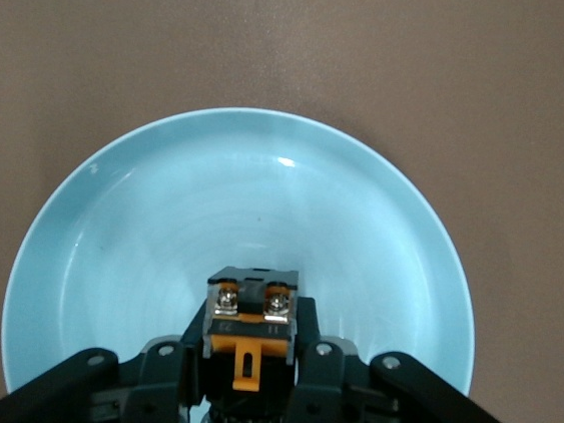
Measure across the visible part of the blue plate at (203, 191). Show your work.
True span ≈ 17.1 cm
Edge pixels: (20, 249), (455, 251)
Span in pixels = sqrt((455 - 20)^2 + (251 - 249)^2) = 435 px
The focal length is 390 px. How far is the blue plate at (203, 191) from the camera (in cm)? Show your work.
Distance from the camera = focal length * true span / span in pixels = 390 * 17.1 / 435 = 15.3 cm
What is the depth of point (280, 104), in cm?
16.9
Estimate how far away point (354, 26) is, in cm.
16.8
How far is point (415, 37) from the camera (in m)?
0.168
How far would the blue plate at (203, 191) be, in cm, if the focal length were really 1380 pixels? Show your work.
Distance from the camera = focal length * true span / span in pixels = 1380 * 17.1 / 435 = 54.2 cm
